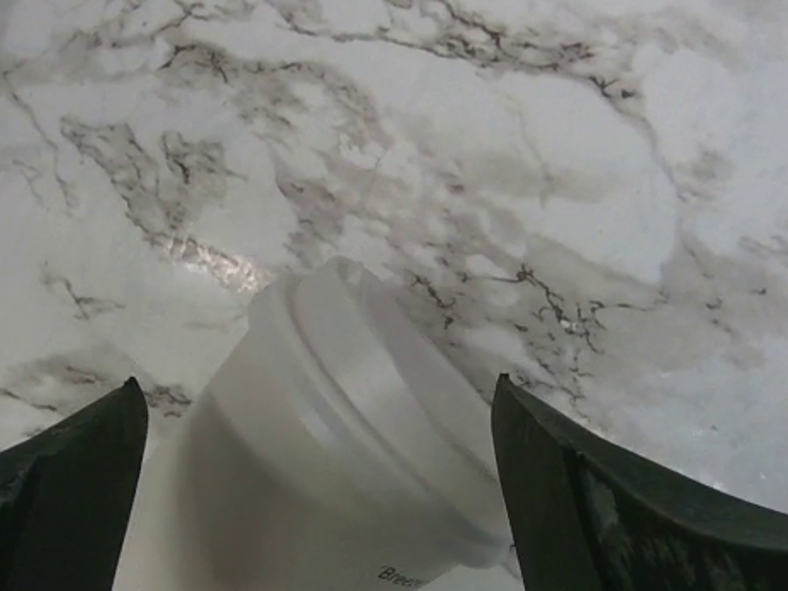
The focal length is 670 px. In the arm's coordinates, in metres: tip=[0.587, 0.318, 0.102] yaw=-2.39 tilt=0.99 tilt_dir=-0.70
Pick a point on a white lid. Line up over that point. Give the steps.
White lid: at (405, 420)
Where the gripper would land: (316, 400)
Error right in the picture ≈ 0.020 m
Error up in the picture ≈ -0.005 m
Picture right, in the arm's axes = (cos(yaw), sin(yaw)) = (cos(-2.39), sin(-2.39)) = (-0.731, -0.683)
Picture up, in the arm's axes = (-sin(yaw), cos(yaw)) = (0.683, -0.731)
Move = error right × picture right + error up × picture up = 0.020 × (-0.731, -0.683) + (-0.005) × (0.683, -0.731) = (-0.018, -0.010) m
Target = tip + move = (0.587, 0.318) + (-0.018, -0.010) = (0.569, 0.308) m
Length of the move = √((-0.018)² + (-0.010)²) = 0.021 m
Already lined up (within 0.02 m)? 0.021 ≥ 0.02, so no
